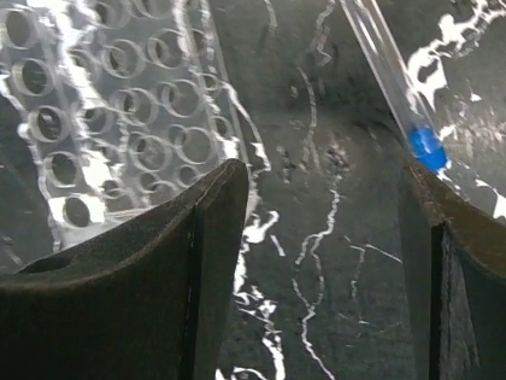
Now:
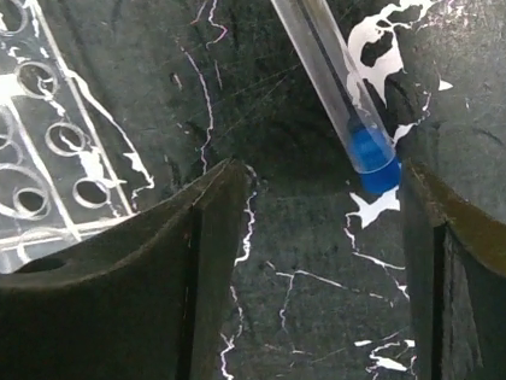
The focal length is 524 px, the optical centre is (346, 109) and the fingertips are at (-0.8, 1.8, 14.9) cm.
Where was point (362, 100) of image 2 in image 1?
[417, 107]
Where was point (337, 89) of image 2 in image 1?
[401, 99]
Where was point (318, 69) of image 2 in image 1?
[387, 84]
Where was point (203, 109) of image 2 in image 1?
[309, 111]
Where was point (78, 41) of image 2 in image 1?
[234, 63]
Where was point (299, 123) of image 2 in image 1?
[374, 123]
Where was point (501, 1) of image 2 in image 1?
out of view
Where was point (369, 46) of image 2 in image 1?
[422, 68]
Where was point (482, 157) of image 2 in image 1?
[505, 153]
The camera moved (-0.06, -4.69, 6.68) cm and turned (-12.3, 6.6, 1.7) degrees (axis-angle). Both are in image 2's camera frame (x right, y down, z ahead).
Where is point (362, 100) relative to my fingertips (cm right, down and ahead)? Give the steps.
Same point in image 1: (417, 107)
Lens distortion: small
Without the rotation = (417, 107) rotated by (12.3, -6.6, -1.7) degrees = (355, -8)
Shift in y = -8 − 100 = -108 px
Pixels from centre = -8 − 109 = -117 px
Depth = (focal length × move down − pixels from centre × move ahead) / shift = (524 × (-4.69) − (-117) × 6.68) / (-108) = (-2457.56 − (-781.56)) / (-108) = -1676 / (-108) = 15.5 cm
Right of the camera = (x − centre x) × depth / focal length = (362 − 346) × 15.5 / 524 = 0.5 cm
Down from the camera = (y − centre y) × depth / focal length = (100 − 109) × 15.5 / 524 = -0.3 cm
From the fingertips = (right, down, depth) − fingertips = (0.5, -0.3, 15.5) − (-0.8, 1.8, 14.9) = (1.3, -2.1, 0.6) cm
Would the fingertips close on that exact spot? no
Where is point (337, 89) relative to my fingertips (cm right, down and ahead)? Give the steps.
Same point in image 1: (401, 99)
Lens distortion: small
Without the rotation = (401, 99) rotated by (12.3, -6.6, -1.7) degrees = (339, -16)
Shift in y = -16 − 89 = -105 px
Pixels from centre = -16 − 109 = -125 px
Depth = (focal length × move down − pixels from centre × move ahead) / shift = (524 × (-4.69) − (-125) × 6.68) / (-105) = (-2457.56 − (-835)) / (-105) = -1622.56 / (-105) = 15.5 cm
Right of the camera = (x − centre x) × depth / focal length = (337 − 346) × 15.5 / 524 = -0.3 cm
Down from the camera = (y − centre y) × depth / focal length = (89 − 109) × 15.5 / 524 = -0.6 cm
From the fingertips = (right, down, depth) − fingertips = (-0.3, -0.6, 15.5) − (-0.8, 1.8, 14.9) = (0.5, -2.4, 0.6) cm
Would the fingertips close on that exact spot? no
